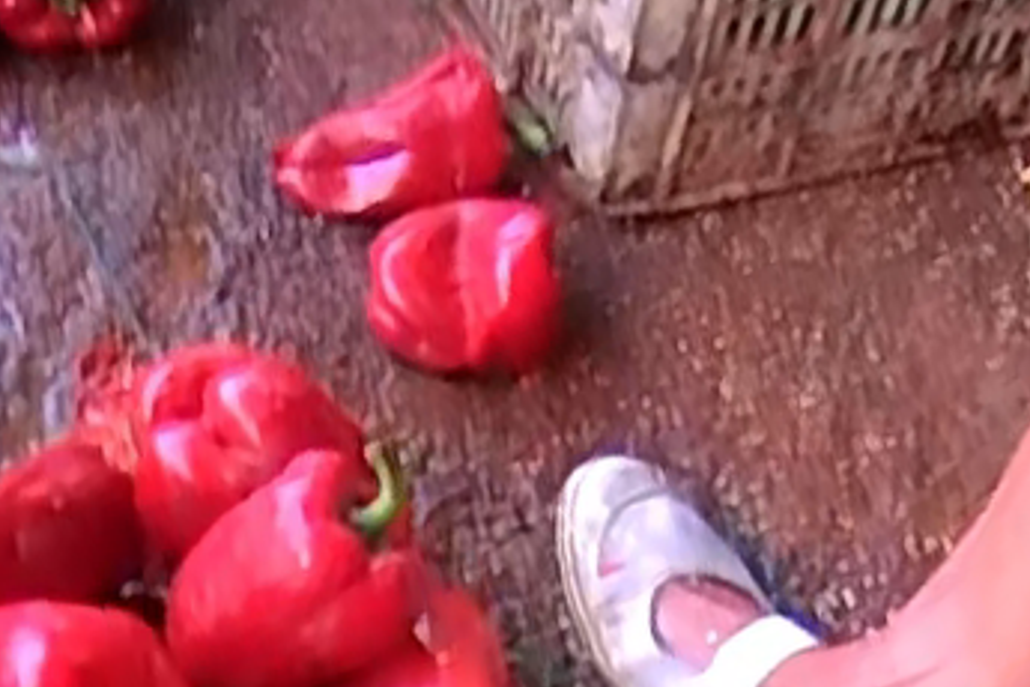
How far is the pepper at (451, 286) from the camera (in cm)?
91.5
